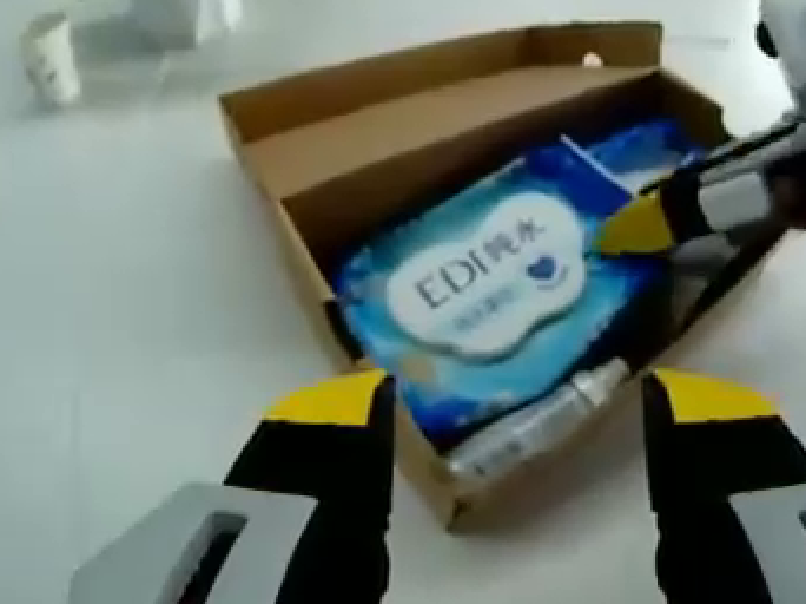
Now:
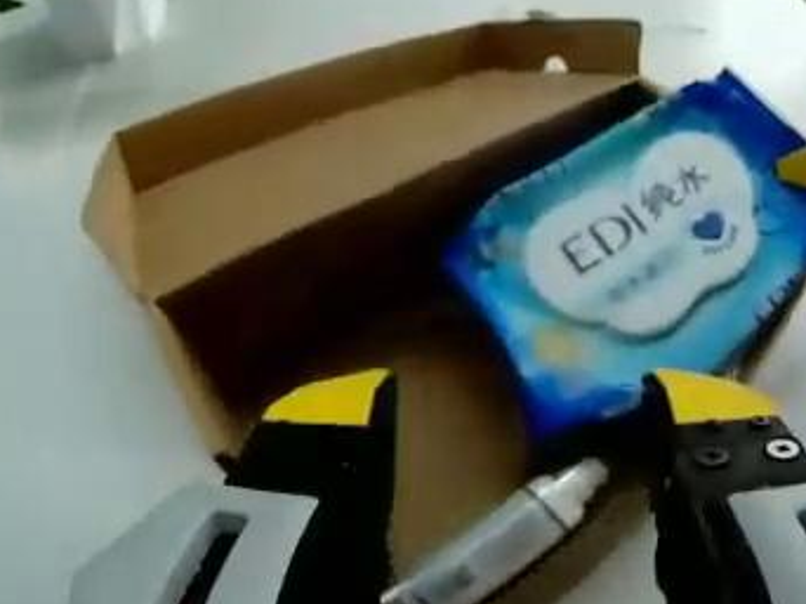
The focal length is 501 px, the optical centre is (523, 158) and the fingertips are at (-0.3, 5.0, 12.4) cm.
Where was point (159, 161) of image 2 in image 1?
[259, 121]
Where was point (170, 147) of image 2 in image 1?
[270, 110]
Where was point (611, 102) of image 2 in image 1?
[635, 86]
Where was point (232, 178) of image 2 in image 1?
[327, 133]
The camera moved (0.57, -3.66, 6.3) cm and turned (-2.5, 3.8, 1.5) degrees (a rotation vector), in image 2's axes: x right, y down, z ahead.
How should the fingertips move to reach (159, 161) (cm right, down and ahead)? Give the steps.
In image 1: (259, 121)
Lens distortion: too large to triangulate
Depth by eye: about 24.7 cm
Right of the camera: about -22.3 cm
Down from the camera: about 0.2 cm
From the fingertips = (right, down, depth) - fingertips = (-22.3, 0.2, 24.7) - (-0.3, 5.0, 12.4) = (-22.0, -4.8, 12.3) cm
Is that point where the fingertips would close? no
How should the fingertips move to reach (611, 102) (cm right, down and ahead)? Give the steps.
In image 1: (635, 86)
Lens distortion: small
Corrected for the turn = (635, 86) rotated by (2.5, -3.8, -1.5) degrees = (599, 62)
Disparity in y = 62 - 102 = -40 px
Pixels from centre = 62 - 158 = -96 px
Depth = (focal length * move down - pixels from centre * move ahead) / disparity = (501 * (-3.66) - (-96) * 6.3) / (-40) = (-1833.66 - (-604.8)) / (-40) = -1228.86 / (-40) = 30.7 cm
Right of the camera: about 5.5 cm
Down from the camera: about -3.5 cm
From the fingertips = (right, down, depth) - fingertips = (5.5, -3.5, 30.7) - (-0.3, 5.0, 12.4) = (5.8, -8.5, 18.3) cm
Is that point where the fingertips would close? no
